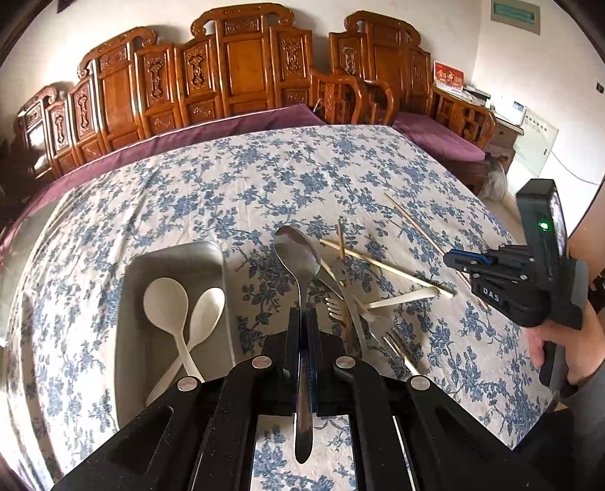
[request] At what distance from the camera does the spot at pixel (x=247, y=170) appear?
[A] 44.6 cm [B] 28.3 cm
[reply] A
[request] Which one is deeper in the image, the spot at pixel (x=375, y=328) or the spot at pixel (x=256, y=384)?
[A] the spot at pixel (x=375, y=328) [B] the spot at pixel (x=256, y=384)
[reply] A
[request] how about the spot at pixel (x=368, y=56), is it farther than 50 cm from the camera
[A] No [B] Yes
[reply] B
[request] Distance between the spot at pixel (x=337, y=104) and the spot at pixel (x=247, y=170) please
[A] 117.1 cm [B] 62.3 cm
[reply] B
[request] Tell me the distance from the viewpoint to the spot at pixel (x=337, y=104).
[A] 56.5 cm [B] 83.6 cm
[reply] B
